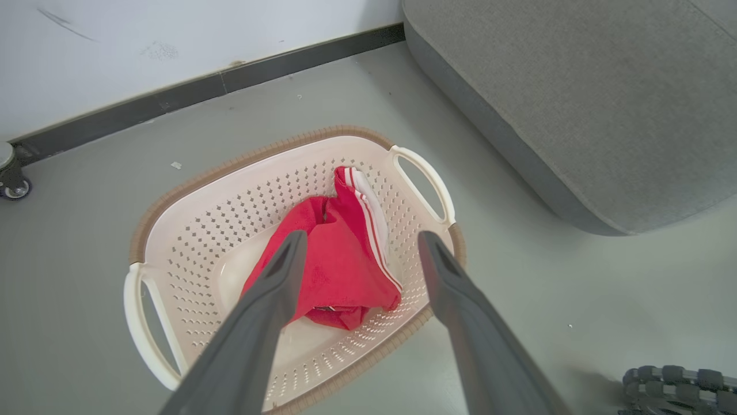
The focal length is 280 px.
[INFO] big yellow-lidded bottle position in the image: No big yellow-lidded bottle in view.
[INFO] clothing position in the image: <337, 261>
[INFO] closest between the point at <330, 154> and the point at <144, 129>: The point at <330, 154>.
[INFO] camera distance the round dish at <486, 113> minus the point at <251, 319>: No round dish in view.
